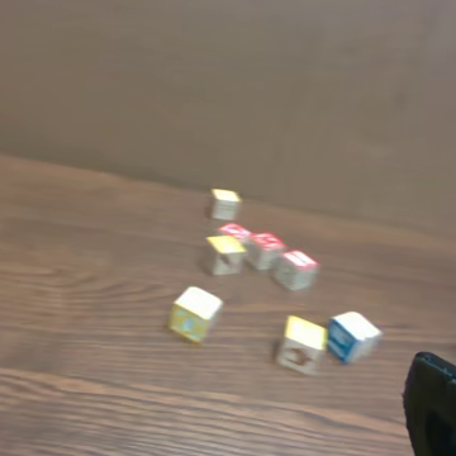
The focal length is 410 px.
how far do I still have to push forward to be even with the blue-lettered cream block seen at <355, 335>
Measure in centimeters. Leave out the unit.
20.3

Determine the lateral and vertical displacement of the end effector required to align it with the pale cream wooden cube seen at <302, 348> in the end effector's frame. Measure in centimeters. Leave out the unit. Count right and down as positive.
(9.5, 15.9)

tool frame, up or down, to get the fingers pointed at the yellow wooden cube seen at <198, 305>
down

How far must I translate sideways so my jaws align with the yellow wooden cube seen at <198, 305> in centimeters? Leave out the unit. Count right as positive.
1.2

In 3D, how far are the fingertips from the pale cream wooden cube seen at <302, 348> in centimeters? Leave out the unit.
26.0

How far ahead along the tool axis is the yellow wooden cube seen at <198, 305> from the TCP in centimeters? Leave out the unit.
20.7

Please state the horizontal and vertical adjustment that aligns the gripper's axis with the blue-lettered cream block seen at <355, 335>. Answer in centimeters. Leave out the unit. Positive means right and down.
(14.6, 16.2)

